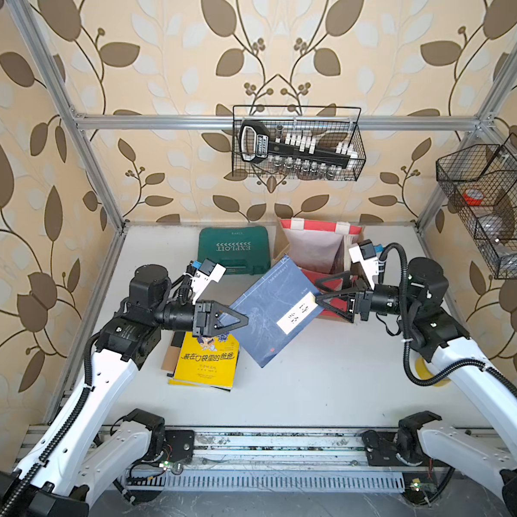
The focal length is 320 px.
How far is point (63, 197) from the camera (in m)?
0.90
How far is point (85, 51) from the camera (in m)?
0.81
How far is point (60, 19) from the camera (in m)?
0.76
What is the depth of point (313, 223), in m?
0.91
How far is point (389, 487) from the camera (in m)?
0.71
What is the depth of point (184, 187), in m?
1.12
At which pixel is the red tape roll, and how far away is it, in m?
(472, 196), 0.818 m
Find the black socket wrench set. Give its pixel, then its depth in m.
(295, 151), 0.845 m
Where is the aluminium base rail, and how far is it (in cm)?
(246, 459), 73.7 cm
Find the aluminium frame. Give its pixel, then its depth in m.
(82, 122), 0.924 m
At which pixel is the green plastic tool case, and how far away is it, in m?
(245, 249), 1.078 m
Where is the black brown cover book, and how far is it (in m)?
(169, 361), 0.791 m
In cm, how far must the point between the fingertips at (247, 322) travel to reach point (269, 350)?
6.9
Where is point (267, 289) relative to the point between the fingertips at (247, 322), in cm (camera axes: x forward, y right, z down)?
0.8, 4.0, -6.2
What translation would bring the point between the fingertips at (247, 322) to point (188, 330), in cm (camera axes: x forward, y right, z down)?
-2.6, -10.7, 1.0
